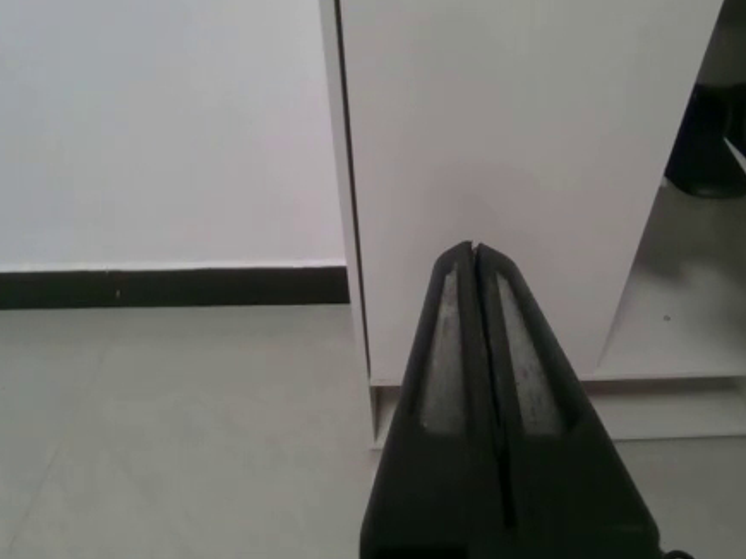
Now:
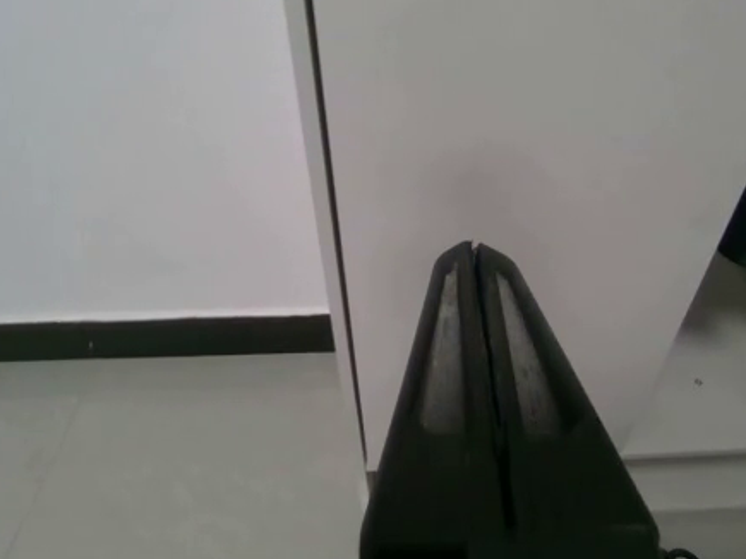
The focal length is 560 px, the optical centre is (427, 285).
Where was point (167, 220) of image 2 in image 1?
[192, 173]
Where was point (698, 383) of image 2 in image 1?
[666, 318]
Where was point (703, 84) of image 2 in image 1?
[646, 24]
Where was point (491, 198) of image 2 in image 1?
[479, 119]
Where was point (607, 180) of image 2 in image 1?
[573, 106]
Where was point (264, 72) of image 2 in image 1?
[284, 37]
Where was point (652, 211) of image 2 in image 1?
[610, 134]
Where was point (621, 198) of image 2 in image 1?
[585, 121]
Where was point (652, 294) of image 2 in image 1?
[614, 211]
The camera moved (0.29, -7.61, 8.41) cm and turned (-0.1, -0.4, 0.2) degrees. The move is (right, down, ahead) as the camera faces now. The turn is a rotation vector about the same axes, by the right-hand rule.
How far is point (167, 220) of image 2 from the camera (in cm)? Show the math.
In image 1: (192, 173)
Lens distortion: small
With the camera's turn undone = (192, 173) rotated by (0.1, 0.4, -0.2) degrees = (196, 173)
Shift in y = 173 − 220 = -47 px
Pixels from centre = 173 − 285 = -112 px
Depth = (focal length × move down − pixels from centre × move ahead) ÷ shift = (560 × (-7.61) − (-112) × 8.41) ÷ (-47) = (-4261.6 − (-941.92)) ÷ (-47) = -3319.68 ÷ (-47) = 70.6 cm
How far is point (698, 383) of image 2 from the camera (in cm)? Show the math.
In image 1: (666, 318)
Lens distortion: small
With the camera's turn undone = (666, 318) rotated by (0.1, 0.4, -0.2) degrees = (671, 316)
Shift in y = 316 − 383 = -67 px
Pixels from centre = 316 − 285 = 31 px
Depth = (focal length × move down − pixels from centre × move ahead) ÷ shift = (560 × (-7.61) − 31 × 8.41) ÷ (-67) = (-4261.6 − 260.71) ÷ (-67) = -4522.31 ÷ (-67) = 67.5 cm
